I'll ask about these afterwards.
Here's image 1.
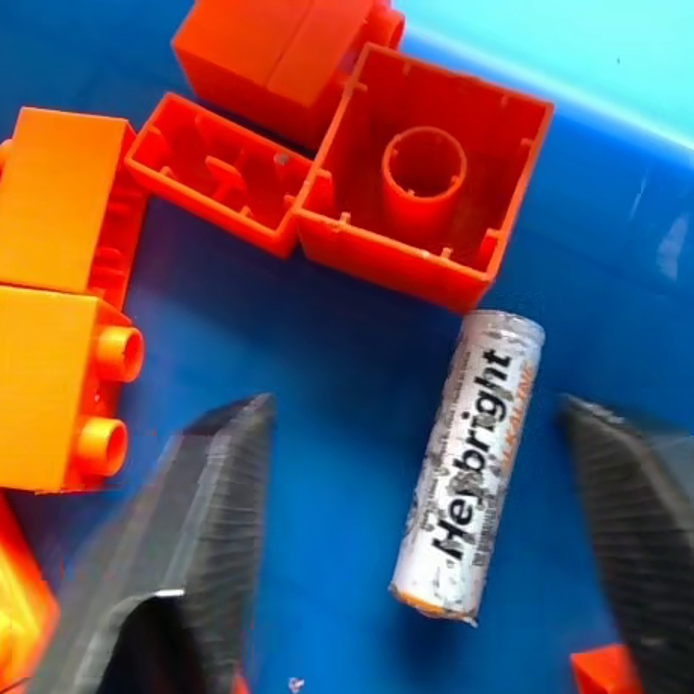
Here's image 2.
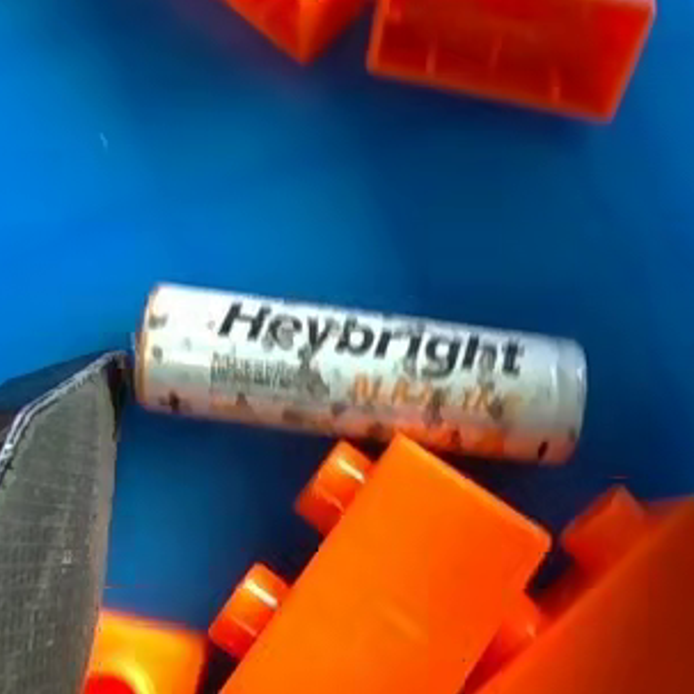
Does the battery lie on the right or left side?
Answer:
Left.
